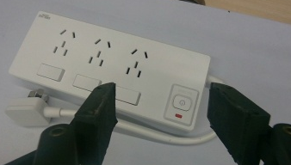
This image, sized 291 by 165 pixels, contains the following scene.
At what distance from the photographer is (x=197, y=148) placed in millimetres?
202

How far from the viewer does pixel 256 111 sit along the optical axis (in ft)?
0.23

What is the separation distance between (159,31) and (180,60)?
59mm

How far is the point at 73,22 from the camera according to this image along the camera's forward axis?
0.22 m

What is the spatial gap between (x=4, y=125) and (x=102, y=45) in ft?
0.48

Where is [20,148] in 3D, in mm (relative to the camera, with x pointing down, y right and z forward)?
(74, -141, 207)

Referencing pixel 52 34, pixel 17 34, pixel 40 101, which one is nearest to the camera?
pixel 40 101

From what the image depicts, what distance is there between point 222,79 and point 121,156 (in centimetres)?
14.5

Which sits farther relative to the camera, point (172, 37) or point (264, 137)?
point (172, 37)

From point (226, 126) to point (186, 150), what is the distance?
5.13 inches

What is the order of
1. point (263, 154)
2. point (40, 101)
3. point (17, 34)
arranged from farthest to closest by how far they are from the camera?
point (17, 34)
point (40, 101)
point (263, 154)

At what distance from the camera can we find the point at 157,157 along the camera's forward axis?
0.20 meters

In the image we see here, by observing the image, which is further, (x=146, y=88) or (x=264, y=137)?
(x=146, y=88)

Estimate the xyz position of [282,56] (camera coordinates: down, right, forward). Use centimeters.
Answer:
(-3.2, 16.7, 22.6)

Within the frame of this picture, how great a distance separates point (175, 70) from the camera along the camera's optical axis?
0.20 m

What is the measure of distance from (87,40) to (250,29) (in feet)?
0.66

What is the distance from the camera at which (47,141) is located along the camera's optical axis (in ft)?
0.20

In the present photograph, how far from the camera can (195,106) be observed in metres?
0.19

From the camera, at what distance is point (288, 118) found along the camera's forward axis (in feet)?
0.68

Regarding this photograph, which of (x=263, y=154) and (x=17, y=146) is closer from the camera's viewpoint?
(x=263, y=154)

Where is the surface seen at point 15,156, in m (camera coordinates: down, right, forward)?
(0.082, -0.146, 0.205)

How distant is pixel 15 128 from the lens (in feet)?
0.70

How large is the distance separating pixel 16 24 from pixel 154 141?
0.24 metres
